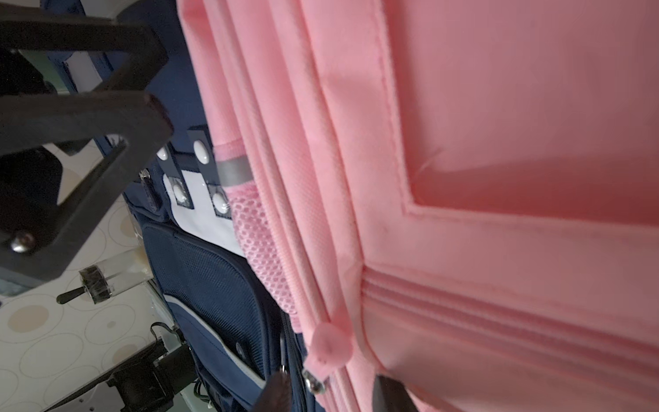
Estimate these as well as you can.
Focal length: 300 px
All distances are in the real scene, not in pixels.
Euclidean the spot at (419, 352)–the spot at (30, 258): 12.5 cm
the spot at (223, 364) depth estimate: 30.5 cm
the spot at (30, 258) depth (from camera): 9.6 cm
